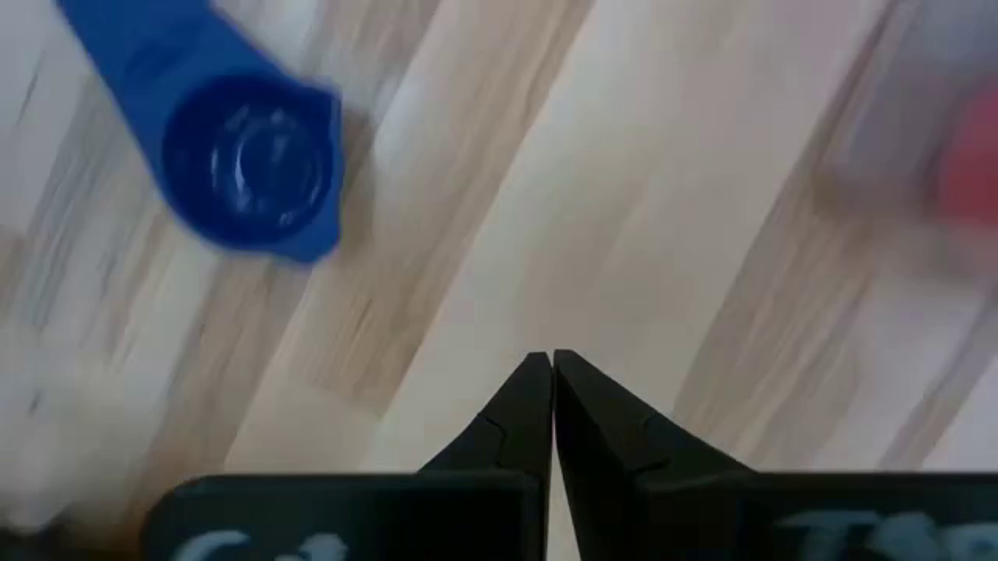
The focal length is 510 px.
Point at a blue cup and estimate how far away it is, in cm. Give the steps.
Location: (234, 125)
Edges: (146, 153), (288, 76)
Size in the image = √((288 − 146)² + (153 − 76)²) = 162 px
Actual size ≈ 4.7 cm
Depth = focal length × actual size / size in the image = 510 × 4.7 / 162 = 14.8 cm
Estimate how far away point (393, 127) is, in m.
0.17
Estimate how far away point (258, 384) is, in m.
0.18
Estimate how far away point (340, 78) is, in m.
0.16
